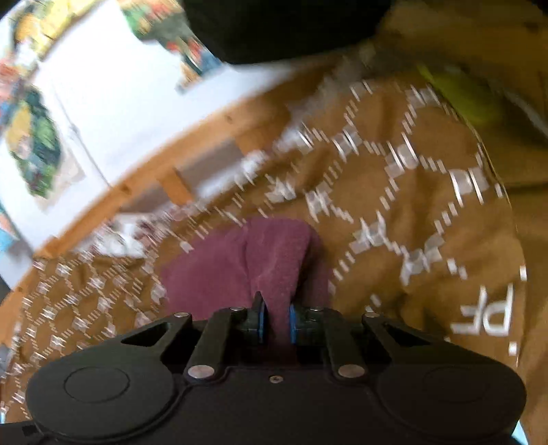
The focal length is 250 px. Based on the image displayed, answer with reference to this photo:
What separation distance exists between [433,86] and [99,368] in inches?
12.23

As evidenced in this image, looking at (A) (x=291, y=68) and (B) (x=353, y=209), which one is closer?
(B) (x=353, y=209)

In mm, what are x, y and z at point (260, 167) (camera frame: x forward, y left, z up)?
(328, 23, 91)

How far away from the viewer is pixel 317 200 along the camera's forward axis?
0.27 meters

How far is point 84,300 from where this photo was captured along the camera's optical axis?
0.41 m

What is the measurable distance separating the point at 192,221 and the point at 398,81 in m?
0.35

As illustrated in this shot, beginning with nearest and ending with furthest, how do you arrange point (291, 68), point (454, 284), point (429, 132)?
point (454, 284)
point (429, 132)
point (291, 68)

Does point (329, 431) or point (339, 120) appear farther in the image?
point (339, 120)

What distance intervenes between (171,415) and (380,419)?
4.2 centimetres

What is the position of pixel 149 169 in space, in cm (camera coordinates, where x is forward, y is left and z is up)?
(49.5, 27.8, 14.6)

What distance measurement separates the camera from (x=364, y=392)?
0.05m

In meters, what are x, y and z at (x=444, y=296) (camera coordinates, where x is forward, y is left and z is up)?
(0.119, -0.093, -0.033)

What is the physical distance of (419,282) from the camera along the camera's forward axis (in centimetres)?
13.5

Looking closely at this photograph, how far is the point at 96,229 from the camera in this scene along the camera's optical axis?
555 millimetres

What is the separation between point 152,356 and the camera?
0.06m

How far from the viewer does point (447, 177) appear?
16.0cm

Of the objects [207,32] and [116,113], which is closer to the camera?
[207,32]

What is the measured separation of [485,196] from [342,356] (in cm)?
15.6

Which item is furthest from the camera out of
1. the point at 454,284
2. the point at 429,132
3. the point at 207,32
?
the point at 207,32

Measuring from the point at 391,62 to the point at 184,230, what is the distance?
1.335 ft

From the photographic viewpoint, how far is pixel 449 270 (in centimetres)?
12.3

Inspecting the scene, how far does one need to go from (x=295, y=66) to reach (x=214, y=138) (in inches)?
9.17

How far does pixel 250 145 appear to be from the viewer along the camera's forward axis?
1.594 feet
